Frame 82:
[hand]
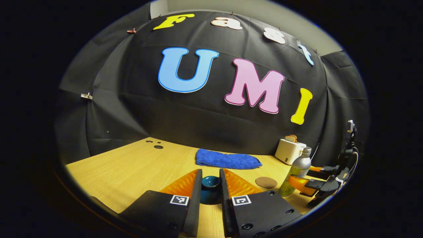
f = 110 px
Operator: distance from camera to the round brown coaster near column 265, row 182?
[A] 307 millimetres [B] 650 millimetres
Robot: A
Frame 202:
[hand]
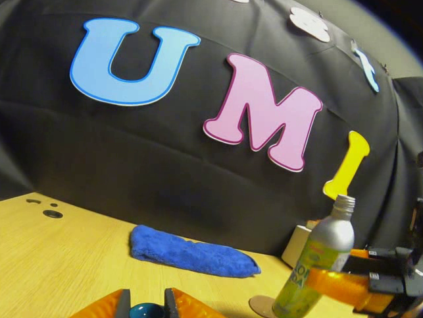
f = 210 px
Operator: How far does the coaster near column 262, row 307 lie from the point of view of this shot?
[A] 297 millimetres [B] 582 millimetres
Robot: A
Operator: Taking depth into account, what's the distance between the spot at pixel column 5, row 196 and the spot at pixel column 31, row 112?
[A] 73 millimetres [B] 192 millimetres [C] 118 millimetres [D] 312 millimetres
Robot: D
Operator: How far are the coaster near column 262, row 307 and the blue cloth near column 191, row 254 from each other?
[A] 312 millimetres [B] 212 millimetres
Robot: B
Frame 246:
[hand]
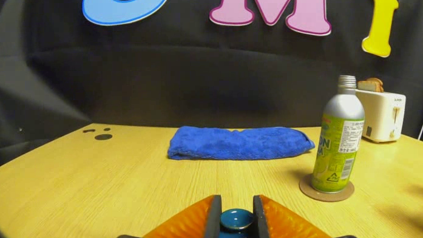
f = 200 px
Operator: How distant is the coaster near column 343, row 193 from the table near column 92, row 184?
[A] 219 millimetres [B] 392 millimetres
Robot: B
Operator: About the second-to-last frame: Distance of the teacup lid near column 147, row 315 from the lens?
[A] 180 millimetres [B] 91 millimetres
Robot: B
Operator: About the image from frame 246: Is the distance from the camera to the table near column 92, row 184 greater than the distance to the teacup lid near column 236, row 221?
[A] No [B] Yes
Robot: B
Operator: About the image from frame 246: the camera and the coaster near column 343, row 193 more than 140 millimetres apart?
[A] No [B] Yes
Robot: B
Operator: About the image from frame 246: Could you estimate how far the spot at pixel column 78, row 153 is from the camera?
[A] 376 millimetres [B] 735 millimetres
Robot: A
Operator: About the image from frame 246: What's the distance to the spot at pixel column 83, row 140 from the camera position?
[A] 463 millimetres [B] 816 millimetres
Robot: A
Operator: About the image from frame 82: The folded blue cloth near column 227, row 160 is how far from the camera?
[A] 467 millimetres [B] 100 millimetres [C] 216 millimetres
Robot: A
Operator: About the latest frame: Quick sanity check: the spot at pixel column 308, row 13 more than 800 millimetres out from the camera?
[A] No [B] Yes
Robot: A
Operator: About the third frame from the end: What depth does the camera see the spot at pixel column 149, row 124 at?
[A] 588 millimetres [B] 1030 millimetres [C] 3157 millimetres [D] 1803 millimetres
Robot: A
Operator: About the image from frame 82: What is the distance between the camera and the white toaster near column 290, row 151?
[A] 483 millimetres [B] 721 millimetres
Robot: A
